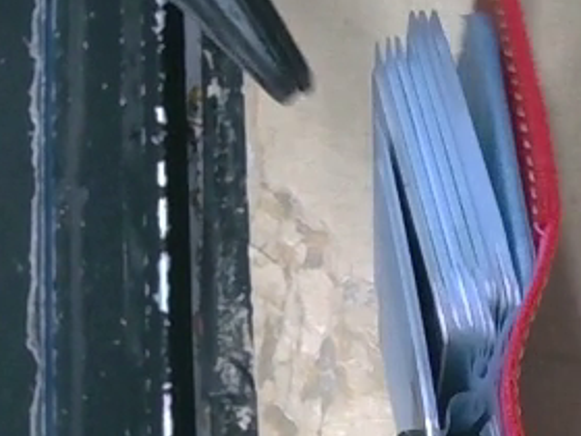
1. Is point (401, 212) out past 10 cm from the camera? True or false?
True
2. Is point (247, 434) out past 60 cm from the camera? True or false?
False
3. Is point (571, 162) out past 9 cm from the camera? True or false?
True
